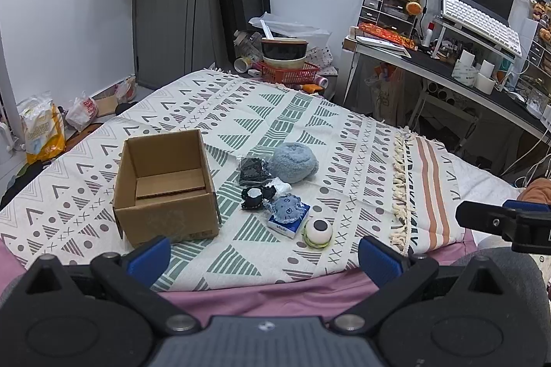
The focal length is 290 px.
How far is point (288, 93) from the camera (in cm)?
90.4
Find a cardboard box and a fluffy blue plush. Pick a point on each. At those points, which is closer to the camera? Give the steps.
Cardboard box: pixel (177, 205), depth ≈ 39.8 cm
Fluffy blue plush: pixel (293, 161), depth ≈ 54.6 cm
Comparison: 39.8 < 54.6
Closer to the camera: cardboard box
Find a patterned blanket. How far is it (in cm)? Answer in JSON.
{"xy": [63, 216], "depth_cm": 46.5}
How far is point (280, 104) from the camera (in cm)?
85.4
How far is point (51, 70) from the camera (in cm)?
116.0
